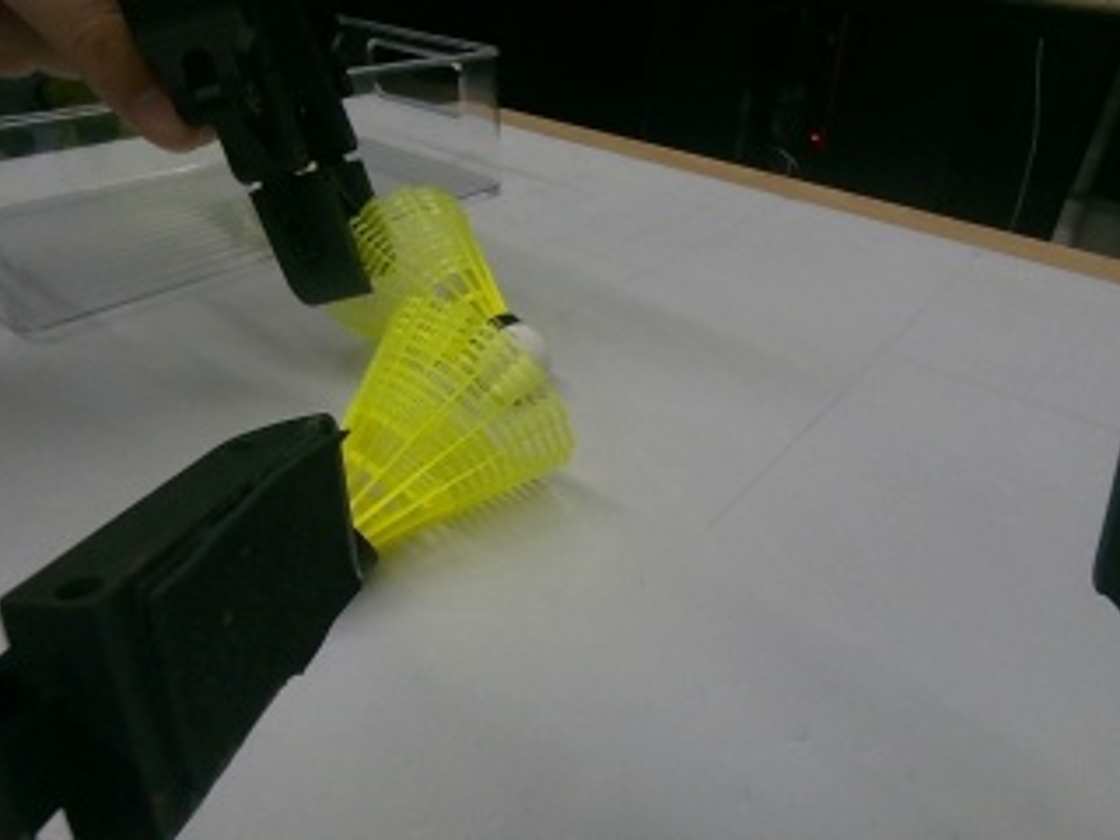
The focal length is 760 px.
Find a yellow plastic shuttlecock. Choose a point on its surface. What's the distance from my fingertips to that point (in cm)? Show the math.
Where the fingertips would meet: at (720, 463), depth ≈ 11.2 cm
Yellow plastic shuttlecock: at (456, 414), depth ≈ 19.2 cm
Ahead = object depth - fingertip depth = 19.2 - 11.2 = 8.0 cm
Right of the fingertips ≈ -6.0 cm
Down from the fingertips ≈ -0.8 cm
Straight-line distance = sqrt(ahead^2 + right^2 + down^2) = sqrt(8.0^2 + (-6.0)^2 + (-0.8)^2) = 10.0 cm
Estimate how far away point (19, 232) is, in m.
0.264
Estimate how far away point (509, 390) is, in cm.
19.4
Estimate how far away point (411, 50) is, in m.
0.414
